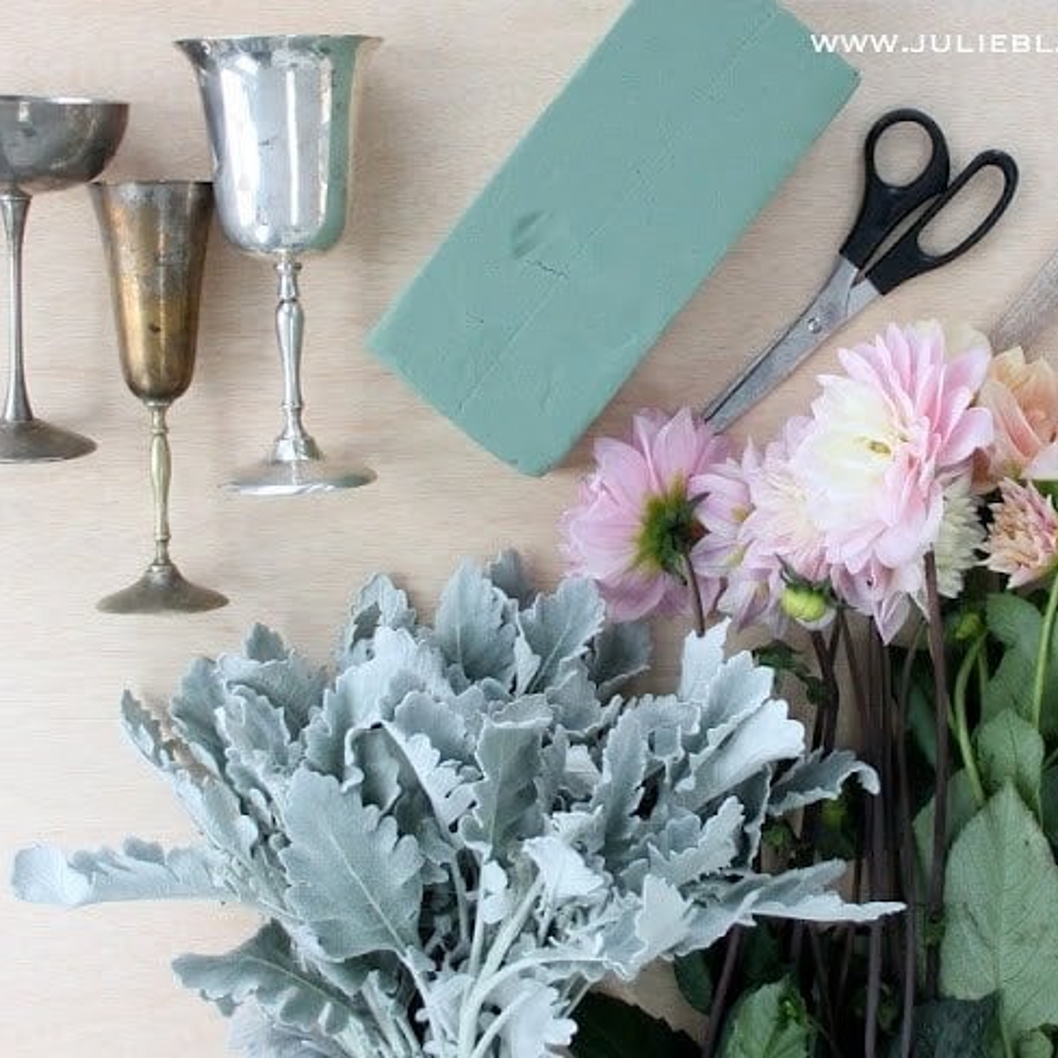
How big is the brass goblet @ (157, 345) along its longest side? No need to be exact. 7 inches
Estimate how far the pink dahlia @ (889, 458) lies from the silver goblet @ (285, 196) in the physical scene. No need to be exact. 11 inches
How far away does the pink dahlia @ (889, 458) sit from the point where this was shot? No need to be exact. 42 inches
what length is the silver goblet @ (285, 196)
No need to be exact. 8 inches
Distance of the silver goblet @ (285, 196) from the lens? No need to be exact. 43 inches
